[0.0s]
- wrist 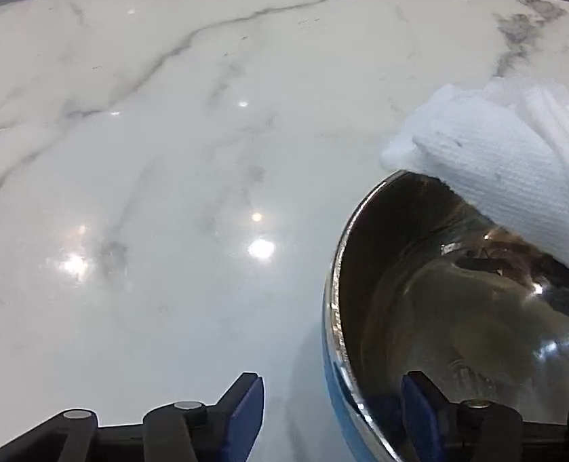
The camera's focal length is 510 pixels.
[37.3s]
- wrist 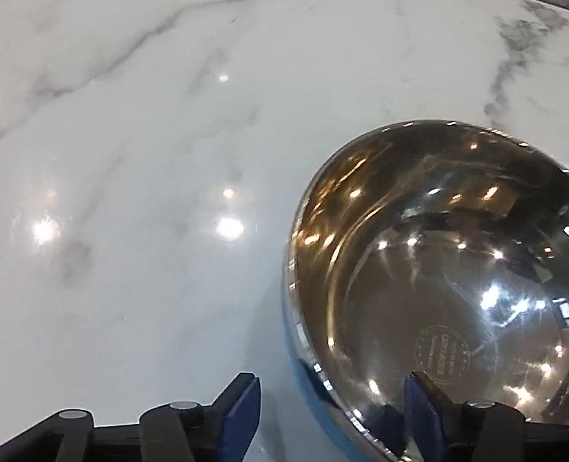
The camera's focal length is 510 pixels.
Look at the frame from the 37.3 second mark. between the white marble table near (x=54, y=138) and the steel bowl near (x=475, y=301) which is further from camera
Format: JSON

{"answer": "white marble table"}

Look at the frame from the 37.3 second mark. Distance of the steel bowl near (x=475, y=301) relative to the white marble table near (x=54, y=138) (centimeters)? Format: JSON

{"answer_cm": 20.4}

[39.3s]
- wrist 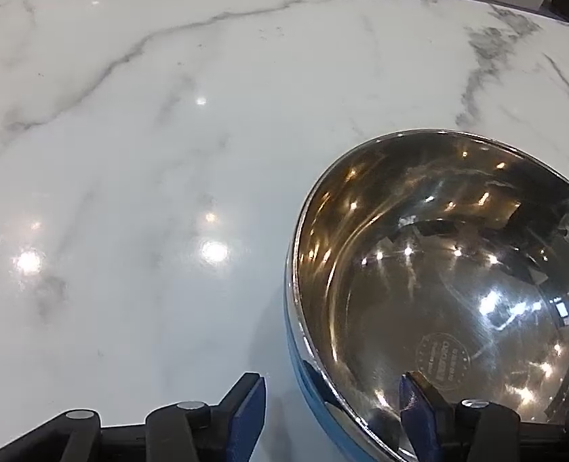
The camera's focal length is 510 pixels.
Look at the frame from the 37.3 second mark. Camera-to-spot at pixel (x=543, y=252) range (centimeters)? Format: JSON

{"answer_cm": 19.0}

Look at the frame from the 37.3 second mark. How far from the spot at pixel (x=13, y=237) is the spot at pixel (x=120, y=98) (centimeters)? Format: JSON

{"answer_cm": 9.3}

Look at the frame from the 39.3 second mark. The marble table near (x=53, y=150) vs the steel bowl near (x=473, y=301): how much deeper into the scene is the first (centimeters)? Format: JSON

{"answer_cm": 5.0}

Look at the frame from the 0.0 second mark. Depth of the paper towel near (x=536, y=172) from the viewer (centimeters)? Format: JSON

{"answer_cm": 13.0}

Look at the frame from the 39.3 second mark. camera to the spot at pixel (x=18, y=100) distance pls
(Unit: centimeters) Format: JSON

{"answer_cm": 25.3}

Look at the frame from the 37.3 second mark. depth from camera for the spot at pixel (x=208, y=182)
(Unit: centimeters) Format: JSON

{"answer_cm": 22.5}

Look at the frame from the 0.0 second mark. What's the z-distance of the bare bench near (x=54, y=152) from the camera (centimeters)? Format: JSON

{"answer_cm": 25.4}

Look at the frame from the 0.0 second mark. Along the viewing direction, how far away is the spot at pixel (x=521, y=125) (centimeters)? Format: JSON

{"answer_cm": 13.4}

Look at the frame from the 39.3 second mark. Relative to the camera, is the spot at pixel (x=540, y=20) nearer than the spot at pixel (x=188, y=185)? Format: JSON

{"answer": false}

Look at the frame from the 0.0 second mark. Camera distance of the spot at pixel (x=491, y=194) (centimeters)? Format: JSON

{"answer_cm": 14.0}

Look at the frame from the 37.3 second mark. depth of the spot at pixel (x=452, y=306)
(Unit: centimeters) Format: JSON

{"answer_cm": 18.3}

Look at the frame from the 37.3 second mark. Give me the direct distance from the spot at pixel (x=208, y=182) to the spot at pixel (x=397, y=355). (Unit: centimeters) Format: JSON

{"answer_cm": 11.2}

